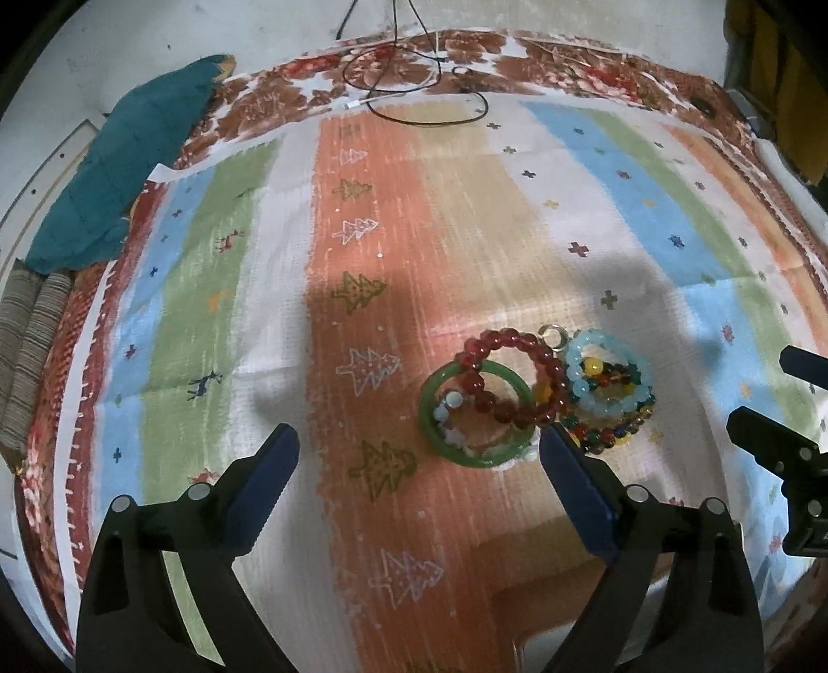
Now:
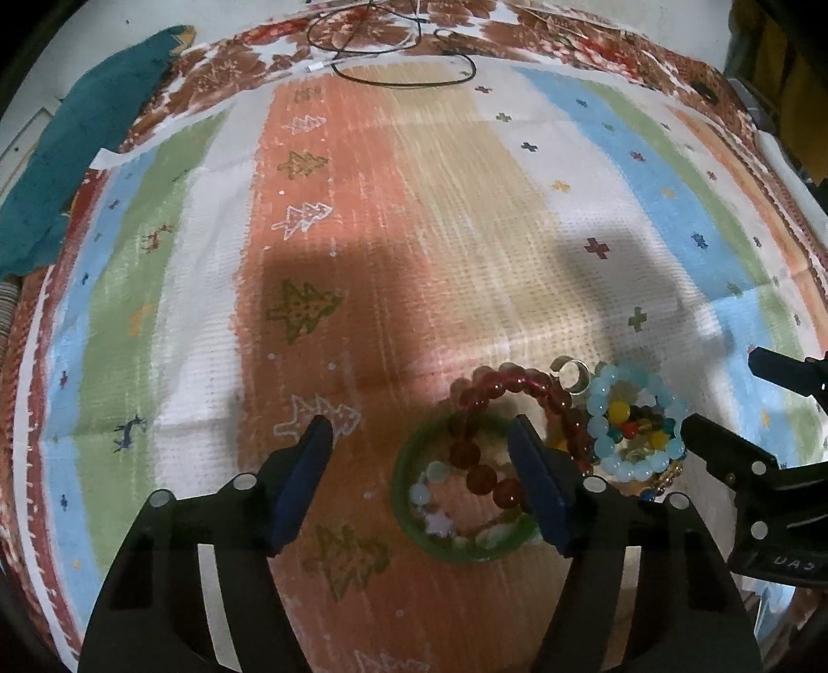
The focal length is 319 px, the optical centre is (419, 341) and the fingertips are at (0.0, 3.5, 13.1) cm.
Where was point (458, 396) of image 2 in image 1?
[469, 348]
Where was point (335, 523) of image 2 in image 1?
[376, 439]
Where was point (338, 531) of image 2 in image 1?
[378, 445]
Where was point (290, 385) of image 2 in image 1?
[349, 342]
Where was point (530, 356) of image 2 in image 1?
[522, 324]
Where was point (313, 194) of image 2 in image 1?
[363, 212]
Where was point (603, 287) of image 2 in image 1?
[581, 277]
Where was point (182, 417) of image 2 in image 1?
[259, 366]
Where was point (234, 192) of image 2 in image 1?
[297, 208]
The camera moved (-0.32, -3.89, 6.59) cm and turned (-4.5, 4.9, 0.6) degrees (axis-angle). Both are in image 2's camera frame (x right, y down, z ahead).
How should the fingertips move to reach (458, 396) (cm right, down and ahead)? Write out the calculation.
Match in image 1: (469, 348)
Lens distortion: small
Corrected for the turn = (469, 348) rotated by (4.5, -4.9, -0.6) degrees = (441, 323)
Parallax in y = 323 − 396 = -73 px
Pixels from centre = 323 − 341 = -18 px
Depth = (focal length × move down − pixels from centre × move ahead) / parallax = (319 × (-3.89) − (-18) × 6.59) / (-73) = (-1240.91 − (-118.62)) / (-73) = -1122.29 / (-73) = 15.4 cm
Right of the camera = (x − centre x) × depth / focal length = (458 − 419) × 15.4 / 319 = 1.9 cm
Down from the camera = (y − centre y) × depth / focal length = (396 − 341) × 15.4 / 319 = 2.7 cm
From the fingertips = (right, down, depth) − fingertips = (1.9, 2.7, 15.4) − (0.0, 3.5, 13.1) = (1.9, -0.8, 2.3) cm
Between the fingers? no
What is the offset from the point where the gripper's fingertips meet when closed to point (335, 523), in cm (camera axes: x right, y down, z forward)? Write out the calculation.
Match in image 1: (376, 439)
Lens distortion: too large to triangulate
Depth by eye ≈ 12.5 cm
Right of the camera ≈ -3.8 cm
Down from the camera ≈ 8.3 cm
From the fingertips = (right, down, depth) − fingertips = (-3.8, 8.3, 12.5) − (0.0, 3.5, 13.1) = (-3.8, 4.8, -0.6) cm
Between the fingers? no
